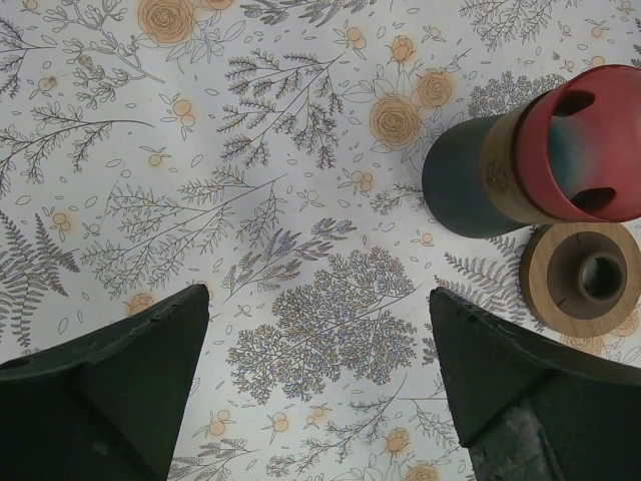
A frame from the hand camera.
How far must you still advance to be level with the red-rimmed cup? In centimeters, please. Approximately 10.6 centimeters.
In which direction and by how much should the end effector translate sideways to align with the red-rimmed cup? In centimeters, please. Right: 14.6 centimeters.
